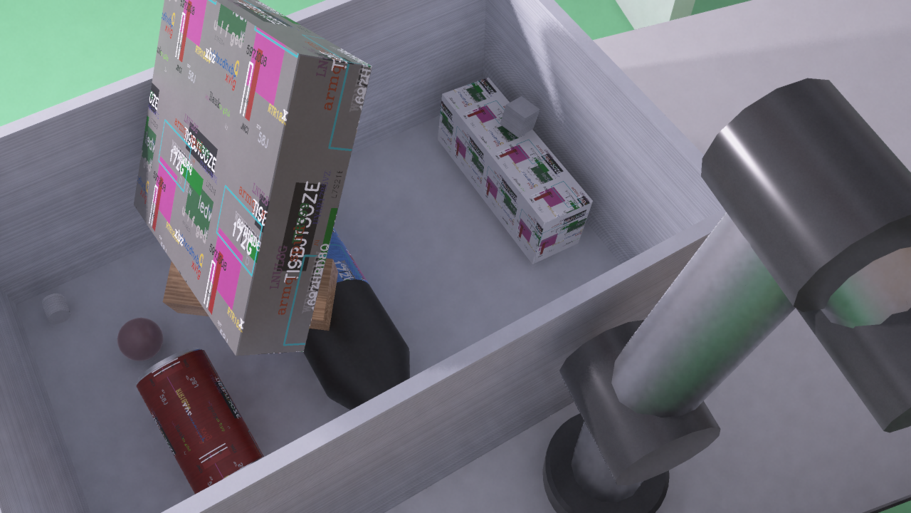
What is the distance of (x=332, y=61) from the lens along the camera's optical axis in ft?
1.747

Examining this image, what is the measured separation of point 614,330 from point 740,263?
16.4 centimetres

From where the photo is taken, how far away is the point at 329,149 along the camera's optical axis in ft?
1.836

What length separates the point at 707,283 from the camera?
0.492m

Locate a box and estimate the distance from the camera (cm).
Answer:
[248, 162], 57.8 cm

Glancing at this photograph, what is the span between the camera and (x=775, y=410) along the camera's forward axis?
32.28 inches

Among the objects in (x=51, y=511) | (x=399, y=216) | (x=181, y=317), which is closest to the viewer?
(x=51, y=511)

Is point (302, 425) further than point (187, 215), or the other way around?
point (302, 425)

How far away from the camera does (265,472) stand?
563mm

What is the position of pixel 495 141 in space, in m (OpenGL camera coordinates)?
(0.043, 0.123, -0.898)

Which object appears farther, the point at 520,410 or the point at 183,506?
the point at 520,410

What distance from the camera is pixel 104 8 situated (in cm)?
244.8

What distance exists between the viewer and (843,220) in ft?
1.312

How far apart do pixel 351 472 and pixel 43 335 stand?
0.415 m

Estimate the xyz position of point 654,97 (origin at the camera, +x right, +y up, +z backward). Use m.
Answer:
(0.246, 0.196, -1.039)

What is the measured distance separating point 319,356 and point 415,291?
0.505 feet

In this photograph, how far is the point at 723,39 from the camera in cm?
109.4

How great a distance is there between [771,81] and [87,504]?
2.965 ft
